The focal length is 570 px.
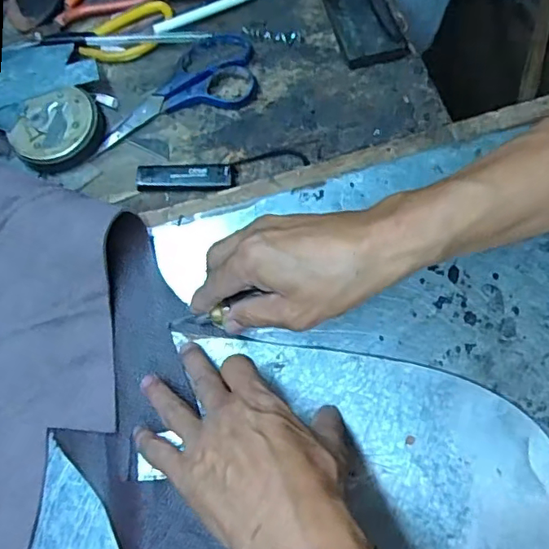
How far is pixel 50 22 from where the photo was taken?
1.701 feet

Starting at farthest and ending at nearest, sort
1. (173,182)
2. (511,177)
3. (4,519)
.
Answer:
(173,182) → (4,519) → (511,177)

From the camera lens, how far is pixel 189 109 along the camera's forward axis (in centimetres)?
49.7

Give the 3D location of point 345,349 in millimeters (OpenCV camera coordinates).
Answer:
(51, 54, 408)

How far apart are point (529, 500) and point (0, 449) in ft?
1.19

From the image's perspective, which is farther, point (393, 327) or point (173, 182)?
point (173, 182)

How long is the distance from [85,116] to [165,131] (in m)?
0.07

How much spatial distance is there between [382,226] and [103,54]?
1.101 feet

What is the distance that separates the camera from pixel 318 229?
33.4cm

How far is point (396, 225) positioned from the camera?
1.042ft

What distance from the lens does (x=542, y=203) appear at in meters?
0.31

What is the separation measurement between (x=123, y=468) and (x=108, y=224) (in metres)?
0.17

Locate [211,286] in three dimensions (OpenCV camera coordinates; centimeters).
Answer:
(-4.1, 0.8, 37.0)

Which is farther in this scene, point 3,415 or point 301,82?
point 301,82

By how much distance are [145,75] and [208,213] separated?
0.16 meters

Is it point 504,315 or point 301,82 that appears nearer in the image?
point 504,315

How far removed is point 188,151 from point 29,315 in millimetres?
187

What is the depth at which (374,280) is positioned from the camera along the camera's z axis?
32.2cm

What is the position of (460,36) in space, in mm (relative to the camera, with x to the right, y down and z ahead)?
(482, -617, 1481)

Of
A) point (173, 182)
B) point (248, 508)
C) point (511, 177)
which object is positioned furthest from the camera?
point (173, 182)

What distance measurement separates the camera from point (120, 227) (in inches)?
16.19

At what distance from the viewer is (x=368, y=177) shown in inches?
17.24

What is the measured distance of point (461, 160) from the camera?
436 millimetres
